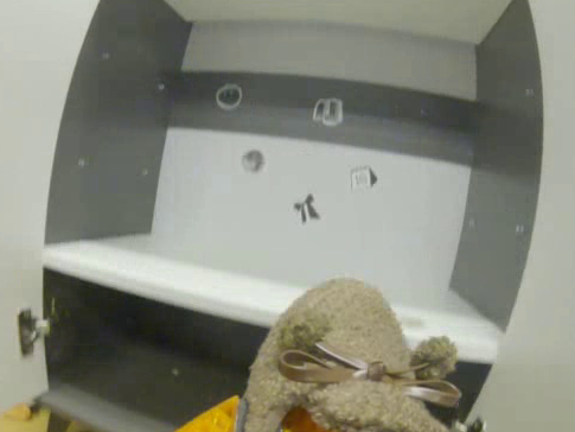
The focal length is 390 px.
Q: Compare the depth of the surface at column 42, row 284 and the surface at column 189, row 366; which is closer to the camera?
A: surface at column 42, row 284
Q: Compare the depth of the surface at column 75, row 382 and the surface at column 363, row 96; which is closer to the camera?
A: surface at column 75, row 382
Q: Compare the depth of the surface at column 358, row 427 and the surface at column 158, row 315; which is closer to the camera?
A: surface at column 358, row 427
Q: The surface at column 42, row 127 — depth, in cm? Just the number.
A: 31.5
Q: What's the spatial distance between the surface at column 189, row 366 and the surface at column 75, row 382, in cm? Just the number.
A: 18.1
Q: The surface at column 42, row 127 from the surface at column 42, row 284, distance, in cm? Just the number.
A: 19.4
